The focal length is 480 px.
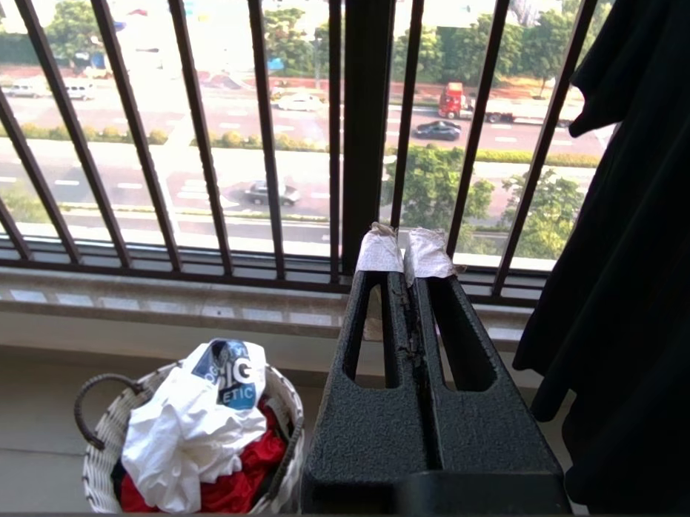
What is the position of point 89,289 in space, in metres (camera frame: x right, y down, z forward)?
(-0.618, 0.075, 1.172)

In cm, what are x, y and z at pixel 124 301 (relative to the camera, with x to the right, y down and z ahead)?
(-52.4, 10.4, 115.0)

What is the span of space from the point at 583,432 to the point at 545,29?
592 millimetres

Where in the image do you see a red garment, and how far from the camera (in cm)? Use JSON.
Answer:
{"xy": [242, 477], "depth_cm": 75.8}

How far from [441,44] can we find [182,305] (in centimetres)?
80.6

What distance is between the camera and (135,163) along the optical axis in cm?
101.0

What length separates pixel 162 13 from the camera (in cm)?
78.4

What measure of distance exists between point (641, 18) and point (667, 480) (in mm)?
404

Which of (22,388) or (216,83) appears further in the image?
(22,388)

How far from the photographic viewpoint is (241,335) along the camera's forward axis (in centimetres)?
115.6

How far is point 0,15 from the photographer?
2.656 feet

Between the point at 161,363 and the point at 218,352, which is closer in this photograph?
the point at 218,352

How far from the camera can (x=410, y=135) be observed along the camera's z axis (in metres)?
0.89

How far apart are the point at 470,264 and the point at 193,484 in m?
0.73

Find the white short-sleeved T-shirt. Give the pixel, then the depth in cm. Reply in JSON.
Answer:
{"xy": [187, 429], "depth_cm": 73.3}

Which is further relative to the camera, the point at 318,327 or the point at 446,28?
the point at 318,327

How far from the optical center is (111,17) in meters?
0.79

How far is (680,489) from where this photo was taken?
37.9cm

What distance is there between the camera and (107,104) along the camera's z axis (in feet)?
2.99
